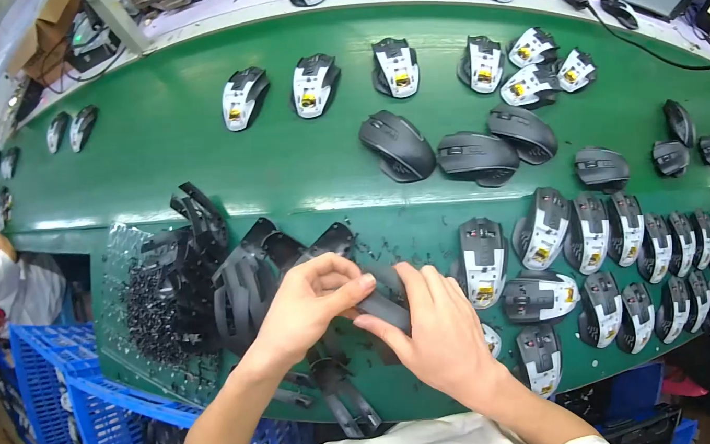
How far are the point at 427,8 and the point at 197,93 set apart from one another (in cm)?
50.3

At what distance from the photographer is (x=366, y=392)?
38.7 centimetres

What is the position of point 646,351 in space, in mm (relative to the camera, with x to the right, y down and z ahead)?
(468, 230, 333)

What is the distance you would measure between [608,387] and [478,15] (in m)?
1.324

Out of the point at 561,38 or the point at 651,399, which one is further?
the point at 651,399

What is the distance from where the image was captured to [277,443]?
19.17 inches

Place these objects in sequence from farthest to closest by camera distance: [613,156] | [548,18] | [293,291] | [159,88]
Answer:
[159,88]
[548,18]
[613,156]
[293,291]

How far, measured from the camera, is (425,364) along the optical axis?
25.8 cm

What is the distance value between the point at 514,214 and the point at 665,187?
1.118 ft

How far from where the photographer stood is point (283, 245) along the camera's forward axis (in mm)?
411

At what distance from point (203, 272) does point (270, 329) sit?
0.223 m

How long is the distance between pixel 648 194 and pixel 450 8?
20.55 inches

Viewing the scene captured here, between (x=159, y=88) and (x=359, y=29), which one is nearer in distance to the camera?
(x=359, y=29)

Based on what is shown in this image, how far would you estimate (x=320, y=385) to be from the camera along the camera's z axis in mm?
391

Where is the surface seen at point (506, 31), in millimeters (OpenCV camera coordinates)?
(275, -366, 483)

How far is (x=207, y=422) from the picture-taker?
27.9cm

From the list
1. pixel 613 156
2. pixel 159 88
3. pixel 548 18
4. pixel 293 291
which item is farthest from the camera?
pixel 159 88

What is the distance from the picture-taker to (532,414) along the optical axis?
24.8cm

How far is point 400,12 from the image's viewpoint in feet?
1.722

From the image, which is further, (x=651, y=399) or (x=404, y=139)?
(x=651, y=399)

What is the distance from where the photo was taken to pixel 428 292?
277 millimetres

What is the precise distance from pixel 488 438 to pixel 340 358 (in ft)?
0.691

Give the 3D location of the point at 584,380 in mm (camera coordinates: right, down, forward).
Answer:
(336, 252, 353)
